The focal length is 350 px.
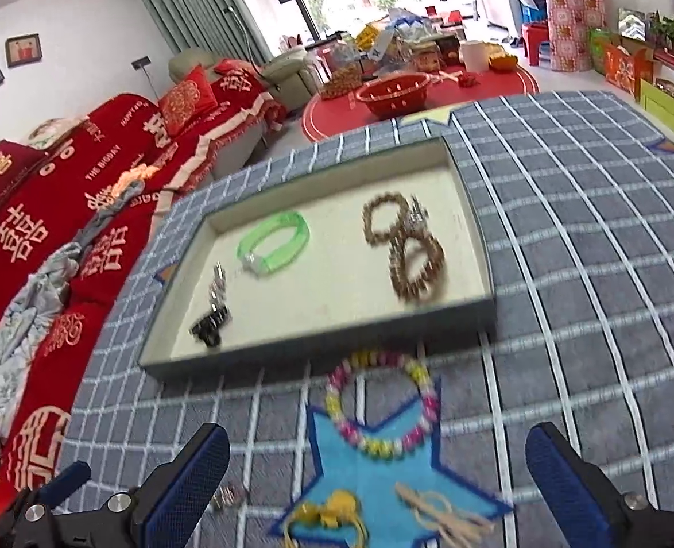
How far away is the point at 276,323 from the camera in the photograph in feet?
0.900

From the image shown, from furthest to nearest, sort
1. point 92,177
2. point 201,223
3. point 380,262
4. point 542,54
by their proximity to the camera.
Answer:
point 542,54 > point 92,177 > point 201,223 > point 380,262

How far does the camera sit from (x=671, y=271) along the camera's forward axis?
0.535ft

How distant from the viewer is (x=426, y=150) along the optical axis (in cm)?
32.8

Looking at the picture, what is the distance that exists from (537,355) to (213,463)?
17.5 centimetres

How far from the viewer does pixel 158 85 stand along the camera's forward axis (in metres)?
2.436

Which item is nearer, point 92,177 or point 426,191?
point 426,191

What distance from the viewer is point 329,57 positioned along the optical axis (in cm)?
118.3

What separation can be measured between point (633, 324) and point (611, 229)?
0.089 m

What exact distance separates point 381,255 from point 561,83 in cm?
223.1

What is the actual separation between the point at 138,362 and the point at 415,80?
83.4cm

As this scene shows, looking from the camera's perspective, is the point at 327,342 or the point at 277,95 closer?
the point at 327,342

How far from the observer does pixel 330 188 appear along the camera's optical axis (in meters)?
0.370

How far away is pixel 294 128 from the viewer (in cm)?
236.0

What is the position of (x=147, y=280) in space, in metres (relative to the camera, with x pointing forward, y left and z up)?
(0.453, 0.271, -0.001)

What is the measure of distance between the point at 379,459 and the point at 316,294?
139mm

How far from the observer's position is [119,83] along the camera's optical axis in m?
2.043

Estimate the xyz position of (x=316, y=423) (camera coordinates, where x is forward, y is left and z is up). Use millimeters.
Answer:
(204, 14, -91)

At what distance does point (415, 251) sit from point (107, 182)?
1832 millimetres

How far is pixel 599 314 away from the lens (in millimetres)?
172

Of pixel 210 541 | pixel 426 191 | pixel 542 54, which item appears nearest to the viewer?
pixel 210 541

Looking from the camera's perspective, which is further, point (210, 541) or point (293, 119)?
point (293, 119)

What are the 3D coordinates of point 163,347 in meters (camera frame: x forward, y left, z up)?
(0.306, 0.168, -0.064)
